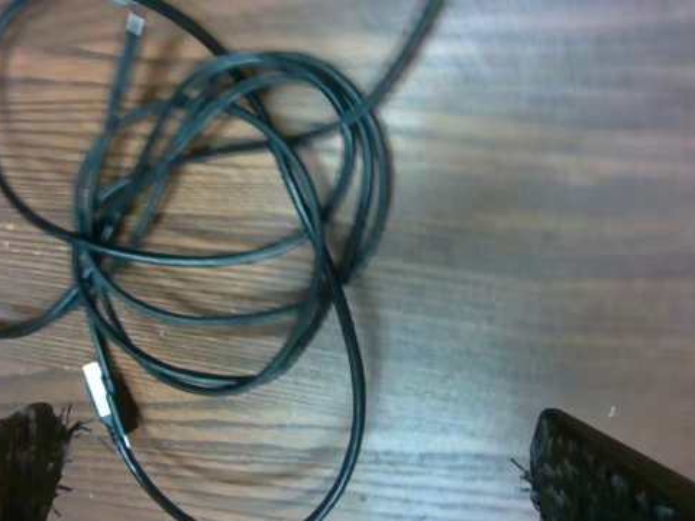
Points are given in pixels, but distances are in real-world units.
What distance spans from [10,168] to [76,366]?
0.108 metres

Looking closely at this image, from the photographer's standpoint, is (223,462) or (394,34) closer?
(394,34)

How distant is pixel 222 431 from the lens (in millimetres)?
231

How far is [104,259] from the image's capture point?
0.219 metres

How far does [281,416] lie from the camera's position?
0.221m

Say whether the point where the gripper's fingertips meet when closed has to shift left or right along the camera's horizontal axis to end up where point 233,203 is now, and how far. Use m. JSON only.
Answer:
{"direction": "left", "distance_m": 0.040}

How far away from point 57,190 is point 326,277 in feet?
0.460

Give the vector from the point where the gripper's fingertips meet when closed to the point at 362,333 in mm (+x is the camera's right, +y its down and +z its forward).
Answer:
(15, -3, 107)

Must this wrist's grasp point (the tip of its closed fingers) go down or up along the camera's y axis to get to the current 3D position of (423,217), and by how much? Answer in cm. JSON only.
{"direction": "up", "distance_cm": 5.1}

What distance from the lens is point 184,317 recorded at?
21.1 cm

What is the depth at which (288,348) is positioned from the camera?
0.199 metres

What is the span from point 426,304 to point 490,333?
0.027 metres

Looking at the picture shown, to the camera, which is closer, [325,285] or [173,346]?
[325,285]

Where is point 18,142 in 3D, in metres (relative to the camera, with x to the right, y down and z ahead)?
(-0.160, -0.057, 0.213)

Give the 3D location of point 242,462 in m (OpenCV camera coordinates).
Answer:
(-0.053, 0.102, 0.233)

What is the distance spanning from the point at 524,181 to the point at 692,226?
5.5 centimetres

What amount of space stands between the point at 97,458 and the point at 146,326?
96 millimetres

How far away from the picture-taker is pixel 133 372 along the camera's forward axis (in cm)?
23.3

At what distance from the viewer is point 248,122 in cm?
18.3

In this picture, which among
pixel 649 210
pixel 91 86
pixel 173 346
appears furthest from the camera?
pixel 173 346

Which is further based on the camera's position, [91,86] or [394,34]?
[91,86]

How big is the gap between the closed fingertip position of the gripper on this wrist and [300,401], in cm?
12.7

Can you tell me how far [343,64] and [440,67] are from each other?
0.115 ft

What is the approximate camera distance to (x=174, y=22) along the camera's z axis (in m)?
0.183

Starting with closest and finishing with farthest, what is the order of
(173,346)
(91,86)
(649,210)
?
(649,210), (91,86), (173,346)

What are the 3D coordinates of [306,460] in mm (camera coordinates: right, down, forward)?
(-20, 96, 224)

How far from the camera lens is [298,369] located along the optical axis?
0.212 meters
